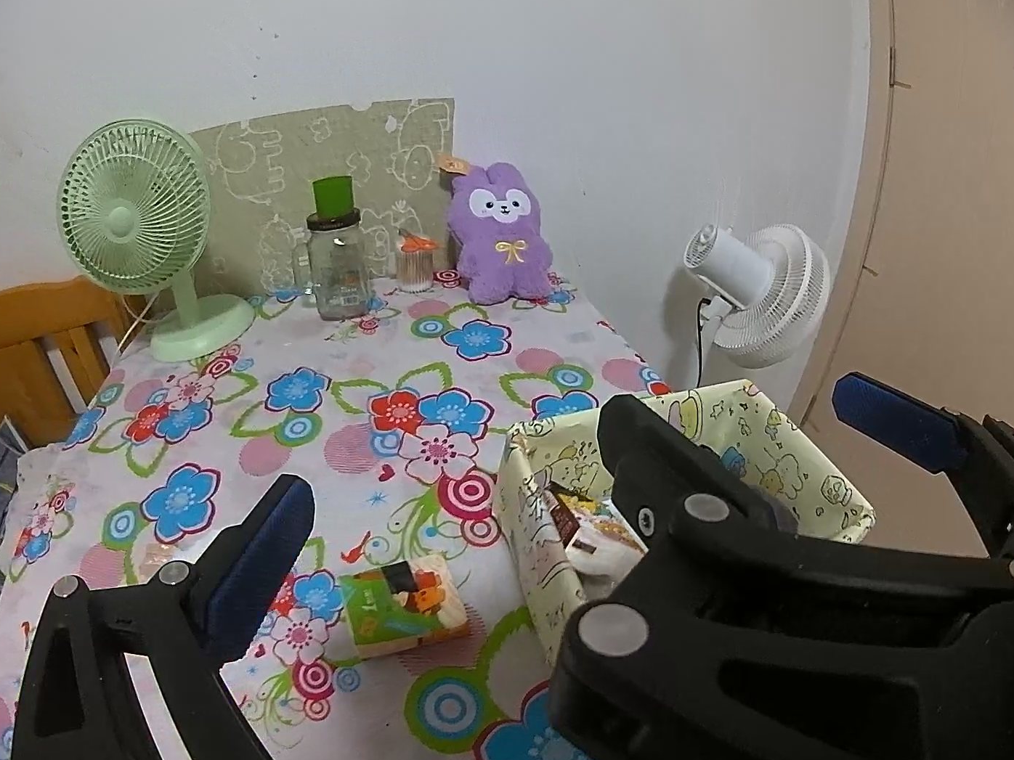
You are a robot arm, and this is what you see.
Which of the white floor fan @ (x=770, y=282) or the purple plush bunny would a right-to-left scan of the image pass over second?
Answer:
the purple plush bunny
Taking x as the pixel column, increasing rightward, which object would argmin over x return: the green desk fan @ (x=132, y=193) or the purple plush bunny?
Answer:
the green desk fan
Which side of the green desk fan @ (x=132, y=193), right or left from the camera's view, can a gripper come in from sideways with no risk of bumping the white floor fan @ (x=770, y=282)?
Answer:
left
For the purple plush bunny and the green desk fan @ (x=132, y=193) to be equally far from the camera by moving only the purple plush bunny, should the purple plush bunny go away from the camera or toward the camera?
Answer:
toward the camera
